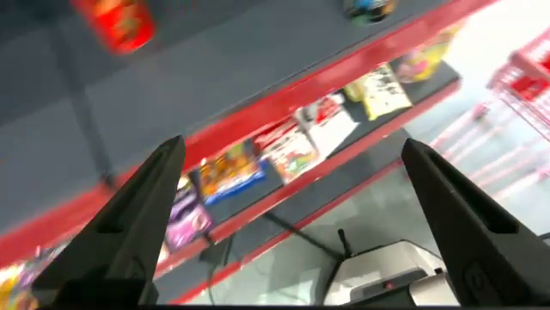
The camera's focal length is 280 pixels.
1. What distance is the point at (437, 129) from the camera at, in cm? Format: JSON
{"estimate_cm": 132.3}
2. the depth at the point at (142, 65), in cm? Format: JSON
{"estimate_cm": 38.7}
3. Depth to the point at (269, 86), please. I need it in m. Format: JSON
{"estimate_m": 0.358}
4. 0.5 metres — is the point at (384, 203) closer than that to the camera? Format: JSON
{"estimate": false}
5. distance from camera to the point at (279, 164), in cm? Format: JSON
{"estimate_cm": 73.9}
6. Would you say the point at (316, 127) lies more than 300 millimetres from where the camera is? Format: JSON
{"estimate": true}
